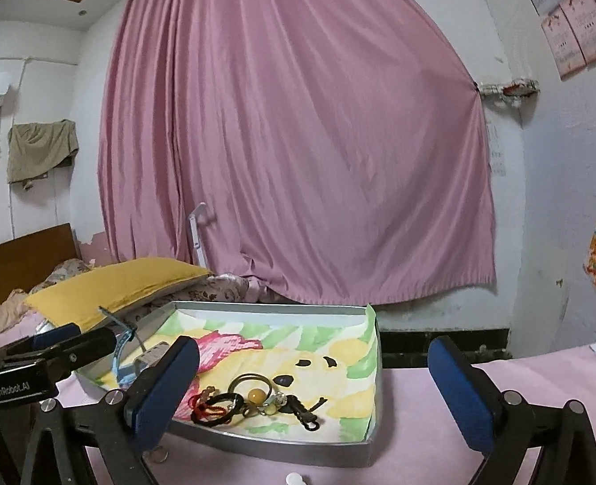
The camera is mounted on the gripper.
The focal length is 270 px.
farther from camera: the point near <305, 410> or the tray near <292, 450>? The point near <305, 410>
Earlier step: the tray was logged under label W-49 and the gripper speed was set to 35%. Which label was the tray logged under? The tray was logged under label W-49.
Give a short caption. Gripper by a tray of accessories on a bed
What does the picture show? A robot gripper faces a tray of hair ties and other small accessories on a pink-covered bed, with a large pink curtain behind it.
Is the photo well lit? Yes, the room is evenly lit and most things are clear to see.
